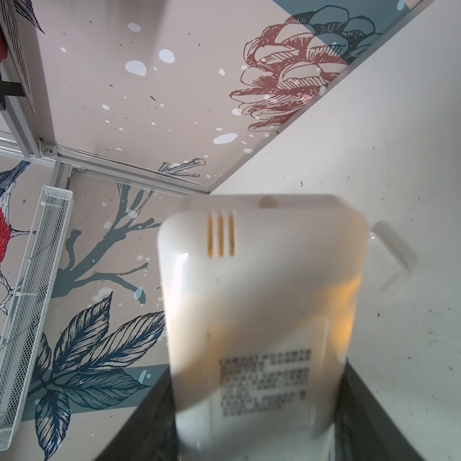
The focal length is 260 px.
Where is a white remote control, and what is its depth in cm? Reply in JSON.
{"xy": [263, 286], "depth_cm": 6.3}
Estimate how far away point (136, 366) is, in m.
0.662
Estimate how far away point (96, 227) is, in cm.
67.0
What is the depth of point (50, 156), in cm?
61.5
